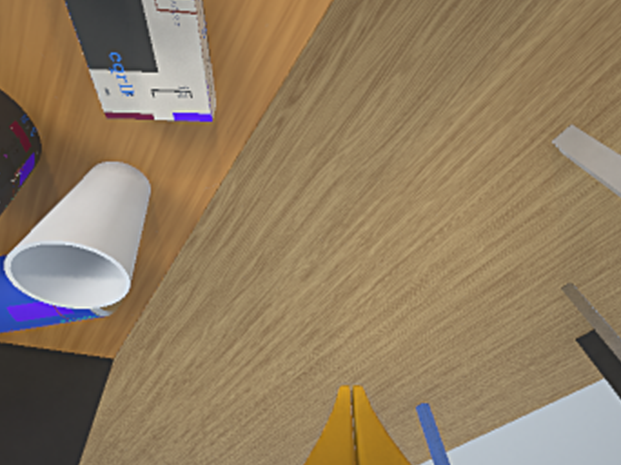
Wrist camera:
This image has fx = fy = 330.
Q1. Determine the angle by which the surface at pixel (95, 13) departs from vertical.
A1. 90 deg

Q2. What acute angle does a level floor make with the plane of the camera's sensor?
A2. 43 deg

